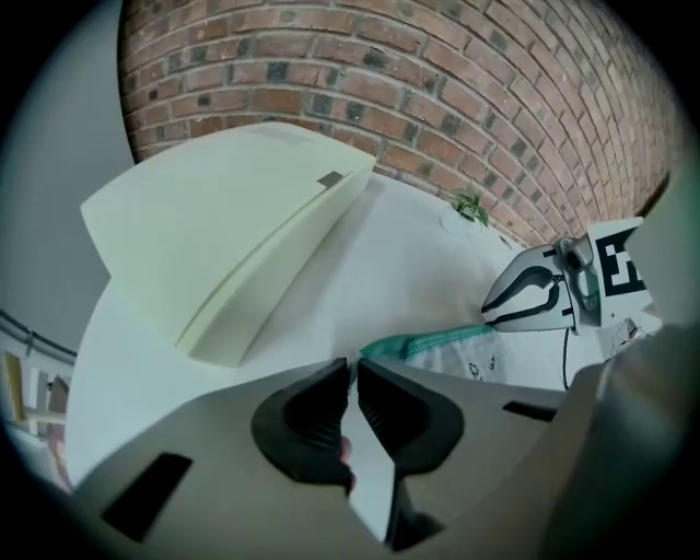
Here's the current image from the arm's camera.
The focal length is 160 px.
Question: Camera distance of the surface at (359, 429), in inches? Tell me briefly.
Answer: The surface at (359, 429) is at a depth of 3.5in.

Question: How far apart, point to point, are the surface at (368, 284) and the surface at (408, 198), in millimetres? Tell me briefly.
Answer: From the surface at (368, 284) to the surface at (408, 198) it is 248mm.

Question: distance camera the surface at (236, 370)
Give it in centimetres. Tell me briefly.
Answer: From the lens, the surface at (236, 370) is about 9.1cm away.

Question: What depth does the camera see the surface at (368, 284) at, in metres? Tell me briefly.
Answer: The distance from the camera to the surface at (368, 284) is 0.160m.

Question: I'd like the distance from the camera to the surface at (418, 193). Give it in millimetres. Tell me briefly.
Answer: The distance from the camera to the surface at (418, 193) is 348mm.

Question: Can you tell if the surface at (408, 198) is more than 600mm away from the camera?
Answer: no

